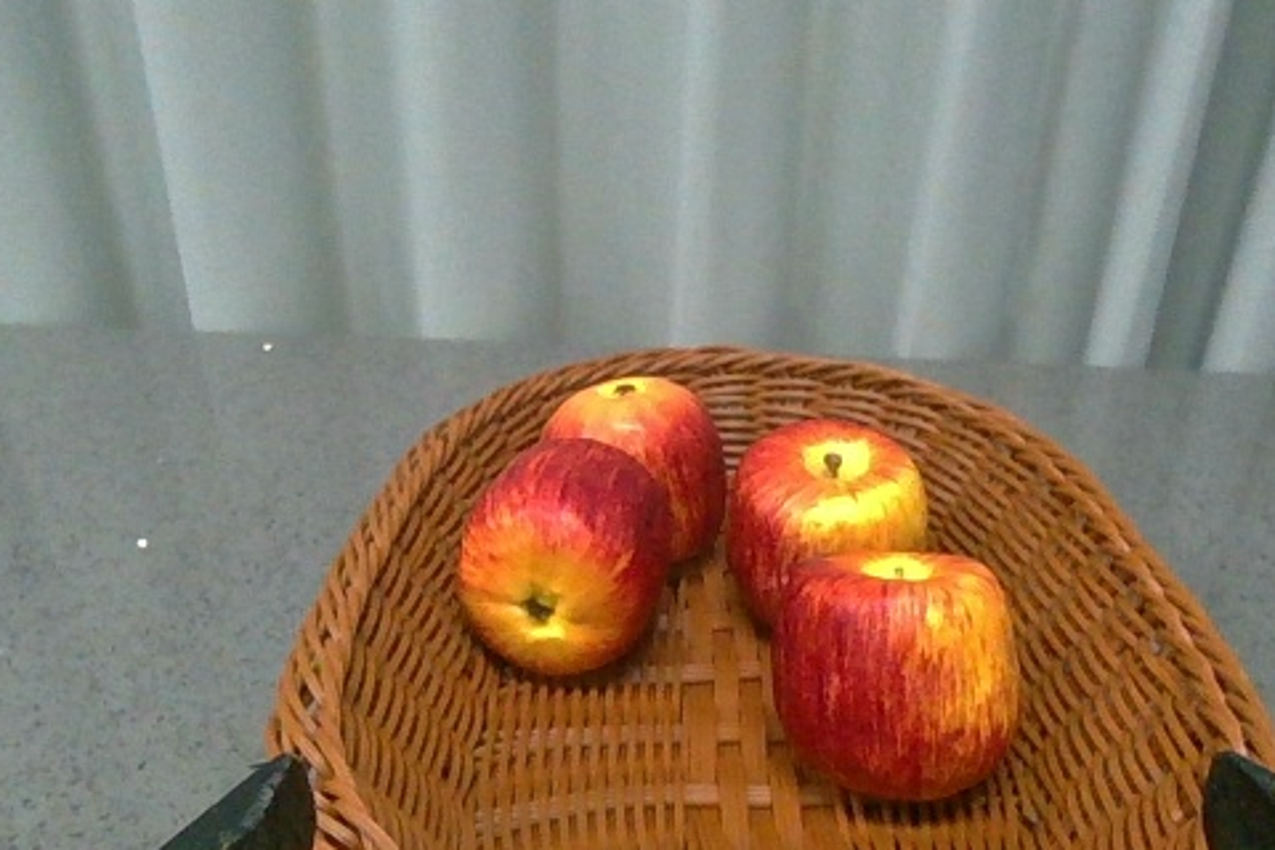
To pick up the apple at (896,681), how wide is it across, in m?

About 0.063 m across.

